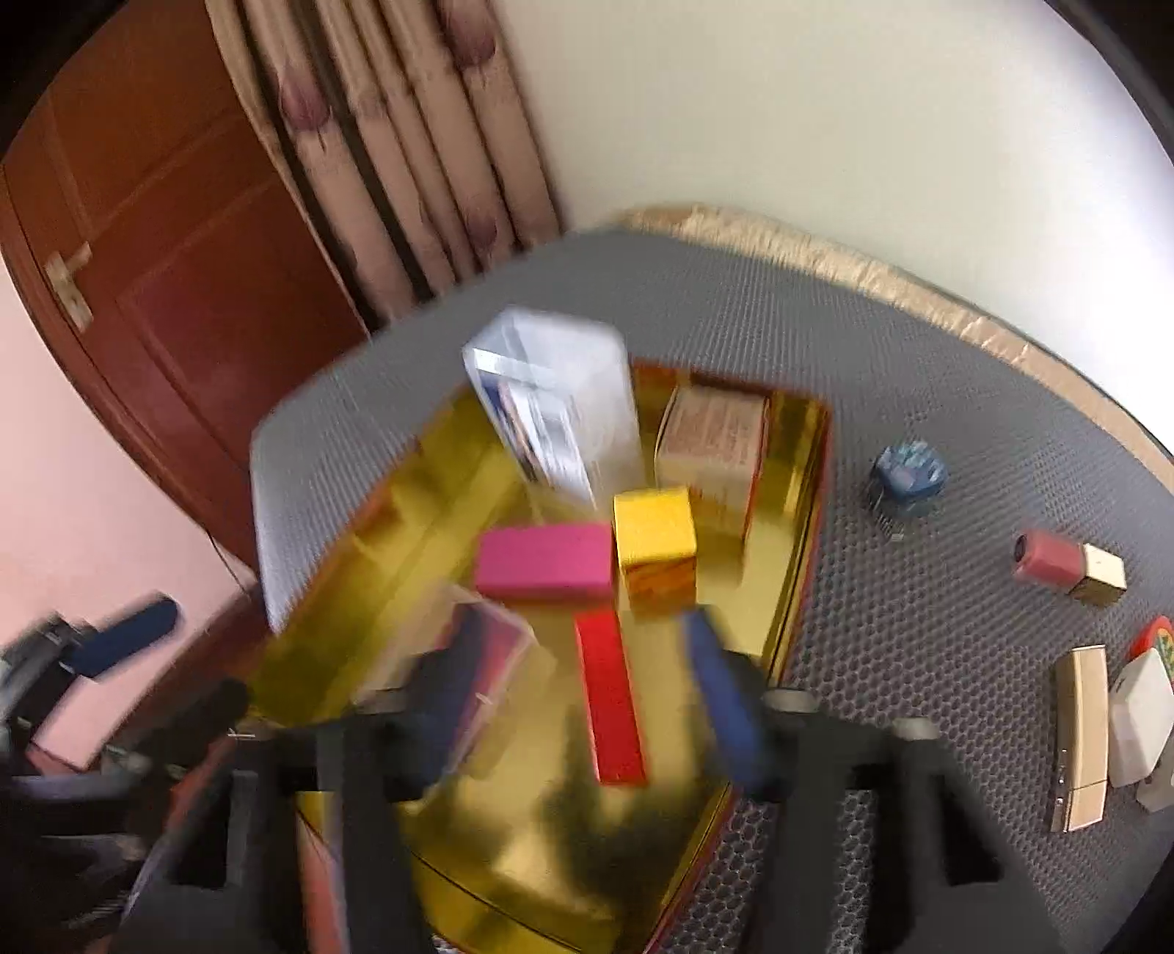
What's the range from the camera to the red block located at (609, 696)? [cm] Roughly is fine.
15 centimetres.
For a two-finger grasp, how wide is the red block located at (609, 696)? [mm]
16 millimetres.
